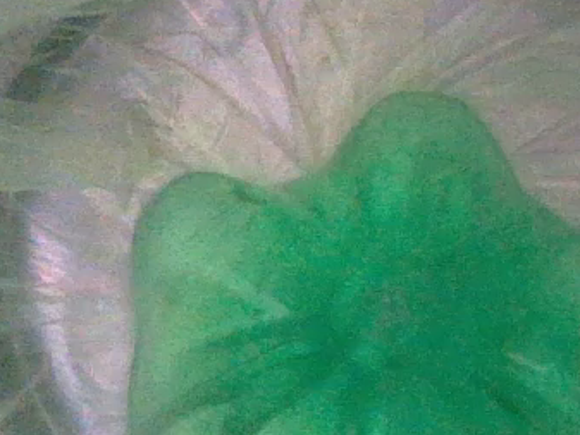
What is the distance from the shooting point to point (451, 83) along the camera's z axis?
0.169 meters

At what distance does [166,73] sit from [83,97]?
0.072 ft

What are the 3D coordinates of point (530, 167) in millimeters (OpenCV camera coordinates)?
(63, -13, 170)

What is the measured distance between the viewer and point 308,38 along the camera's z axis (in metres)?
0.172

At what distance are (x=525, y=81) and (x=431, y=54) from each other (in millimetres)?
25

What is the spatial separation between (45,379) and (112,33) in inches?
4.13

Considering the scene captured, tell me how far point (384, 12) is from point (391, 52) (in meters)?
0.010

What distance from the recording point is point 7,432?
215 mm

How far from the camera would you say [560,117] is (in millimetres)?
166

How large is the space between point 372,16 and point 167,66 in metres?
0.055

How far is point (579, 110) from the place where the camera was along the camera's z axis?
0.165m

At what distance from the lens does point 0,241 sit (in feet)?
0.661

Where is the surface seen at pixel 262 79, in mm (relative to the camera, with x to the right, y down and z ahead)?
(-7, -35, 175)

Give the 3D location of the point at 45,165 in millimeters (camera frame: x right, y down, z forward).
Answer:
(-59, -13, 175)

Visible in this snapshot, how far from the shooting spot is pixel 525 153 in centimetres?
17.0

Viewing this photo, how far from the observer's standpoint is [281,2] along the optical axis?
17.2 centimetres

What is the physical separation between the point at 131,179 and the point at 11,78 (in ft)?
0.130

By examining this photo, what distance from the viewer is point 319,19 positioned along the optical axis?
0.171 m

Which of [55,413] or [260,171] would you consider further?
[55,413]

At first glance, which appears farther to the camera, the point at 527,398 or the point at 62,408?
the point at 62,408

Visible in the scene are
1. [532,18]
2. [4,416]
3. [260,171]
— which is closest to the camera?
[532,18]

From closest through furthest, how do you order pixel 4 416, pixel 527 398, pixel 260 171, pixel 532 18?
1. pixel 527 398
2. pixel 532 18
3. pixel 260 171
4. pixel 4 416
